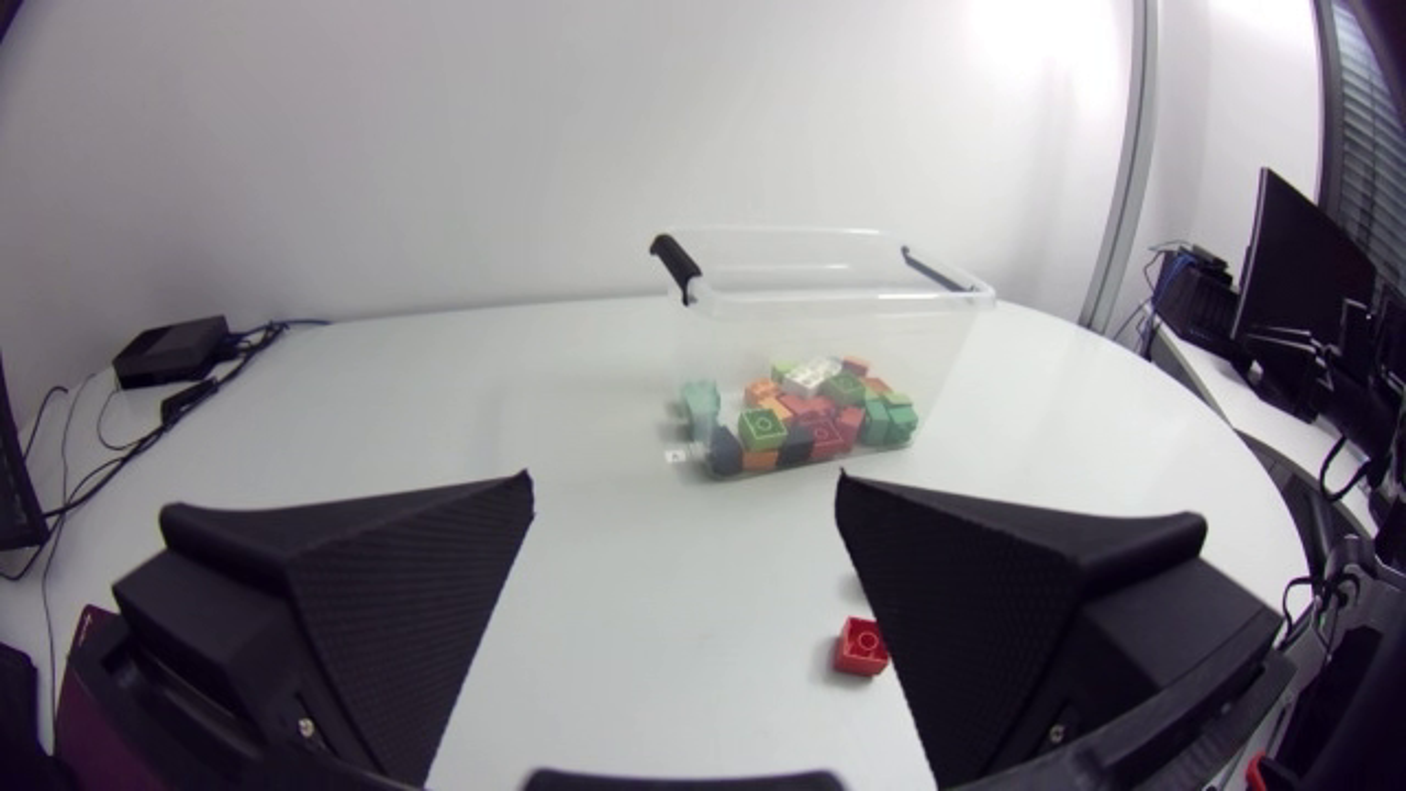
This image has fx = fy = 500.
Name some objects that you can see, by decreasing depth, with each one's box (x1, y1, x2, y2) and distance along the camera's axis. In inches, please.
green toy brick: [885, 406, 918, 444], 17.5 in
green toy brick: [859, 400, 892, 446], 17.4 in
red toy brick: [806, 417, 848, 459], 17.0 in
red toy brick: [835, 406, 863, 448], 16.7 in
orange toy brick: [743, 450, 778, 472], 16.7 in
green toy brick: [681, 380, 721, 442], 16.0 in
green toy brick: [738, 409, 786, 453], 15.8 in
green toy brick: [822, 371, 868, 406], 15.7 in
clear plastic box: [650, 229, 995, 477], 14.2 in
red toy brick: [833, 617, 890, 677], 10.4 in

